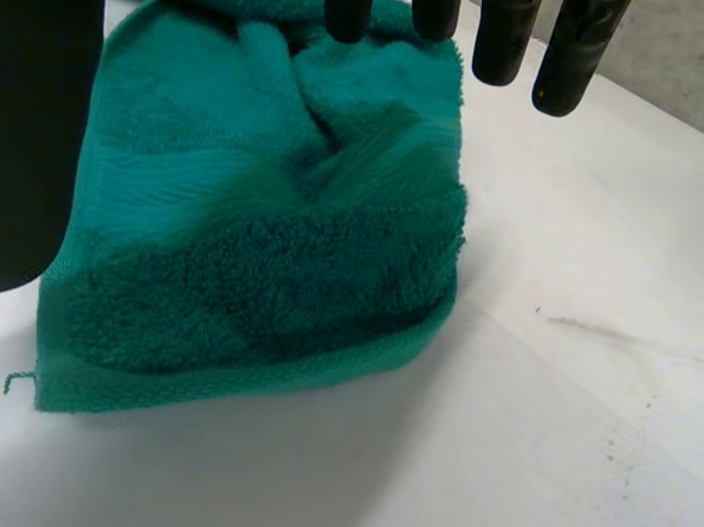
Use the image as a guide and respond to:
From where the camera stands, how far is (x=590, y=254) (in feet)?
0.88

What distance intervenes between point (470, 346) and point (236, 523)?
9.7cm

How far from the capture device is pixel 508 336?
199 mm

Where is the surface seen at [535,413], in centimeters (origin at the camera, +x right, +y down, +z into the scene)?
(5.7, 4.7, 17.6)

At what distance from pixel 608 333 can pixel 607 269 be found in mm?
50

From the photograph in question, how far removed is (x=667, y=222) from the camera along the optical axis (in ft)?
1.12

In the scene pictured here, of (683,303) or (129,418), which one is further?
(683,303)

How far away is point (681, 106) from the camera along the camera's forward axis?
0.61m

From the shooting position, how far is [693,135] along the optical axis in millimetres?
574

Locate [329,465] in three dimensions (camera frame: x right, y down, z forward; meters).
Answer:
(-0.006, 0.049, 0.136)

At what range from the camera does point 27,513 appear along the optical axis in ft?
0.38

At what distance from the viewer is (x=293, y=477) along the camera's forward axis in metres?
0.13

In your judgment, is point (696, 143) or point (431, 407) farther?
point (696, 143)

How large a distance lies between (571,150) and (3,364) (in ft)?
1.14

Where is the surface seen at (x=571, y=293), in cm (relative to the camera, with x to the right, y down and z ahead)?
(9.3, 1.2, 23.6)

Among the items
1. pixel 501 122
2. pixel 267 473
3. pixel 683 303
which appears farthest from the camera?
pixel 501 122

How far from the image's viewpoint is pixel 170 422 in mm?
135

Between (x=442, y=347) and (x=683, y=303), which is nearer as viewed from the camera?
(x=442, y=347)

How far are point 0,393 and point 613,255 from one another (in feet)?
0.86

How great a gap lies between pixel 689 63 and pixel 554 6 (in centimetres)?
15.8

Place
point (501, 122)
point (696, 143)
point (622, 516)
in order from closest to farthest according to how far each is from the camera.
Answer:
point (622, 516) < point (501, 122) < point (696, 143)

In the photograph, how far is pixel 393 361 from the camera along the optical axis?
16.9 cm

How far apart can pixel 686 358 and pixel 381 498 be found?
0.542 ft
